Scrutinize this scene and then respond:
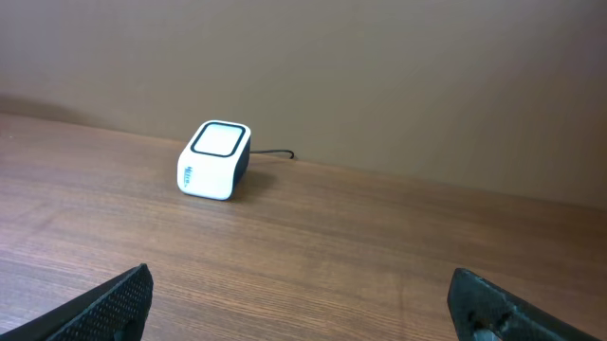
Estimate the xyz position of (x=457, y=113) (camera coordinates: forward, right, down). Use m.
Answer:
(0.554, 0.284, -0.102)

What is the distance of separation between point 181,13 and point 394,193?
1.676ft

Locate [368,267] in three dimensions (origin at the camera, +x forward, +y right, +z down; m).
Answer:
(0.373, 0.082, 0.119)

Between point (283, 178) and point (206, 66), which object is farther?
point (206, 66)

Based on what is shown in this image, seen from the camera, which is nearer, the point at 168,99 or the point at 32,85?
the point at 168,99

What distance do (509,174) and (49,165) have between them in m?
0.827

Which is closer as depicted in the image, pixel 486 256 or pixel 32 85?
pixel 486 256

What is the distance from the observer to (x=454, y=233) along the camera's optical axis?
458 mm

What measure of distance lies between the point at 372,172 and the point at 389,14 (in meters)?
0.287

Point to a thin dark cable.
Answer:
(272, 151)

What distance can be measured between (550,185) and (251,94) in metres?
0.598

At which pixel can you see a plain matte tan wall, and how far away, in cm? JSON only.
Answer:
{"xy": [380, 65], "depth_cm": 54.4}

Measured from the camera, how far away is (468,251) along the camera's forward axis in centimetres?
42.2

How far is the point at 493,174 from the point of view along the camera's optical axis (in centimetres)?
58.8

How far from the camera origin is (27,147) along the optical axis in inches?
22.40

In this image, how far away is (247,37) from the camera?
563mm

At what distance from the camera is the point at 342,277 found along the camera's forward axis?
0.356m

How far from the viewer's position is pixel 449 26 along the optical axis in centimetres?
50.1

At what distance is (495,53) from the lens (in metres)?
0.505
